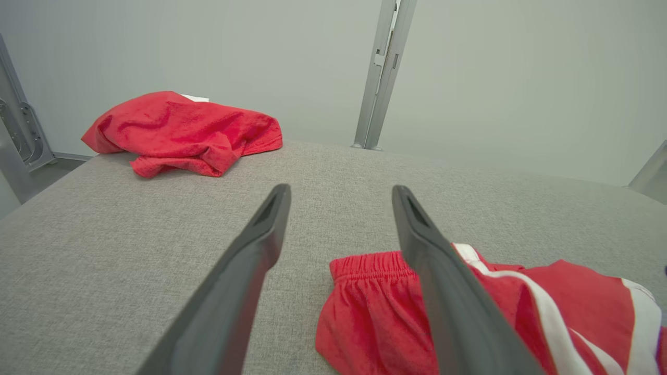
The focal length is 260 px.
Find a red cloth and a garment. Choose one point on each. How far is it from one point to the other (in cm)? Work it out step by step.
Red cloth: pixel (186, 134), depth: about 33.6 cm
Garment: pixel (584, 315), depth: about 17.3 cm
Gap across the image: about 40.8 cm
Depth gap = 33.6 - 17.3 = 16.3 cm
Straight-line distance = sqrt(gap across the image^2 + depth gap^2) = sqrt(40.8^2 + 16.3^2) = 43.9 cm
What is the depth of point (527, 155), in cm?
79.8
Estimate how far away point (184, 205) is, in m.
0.263
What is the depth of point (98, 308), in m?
0.171
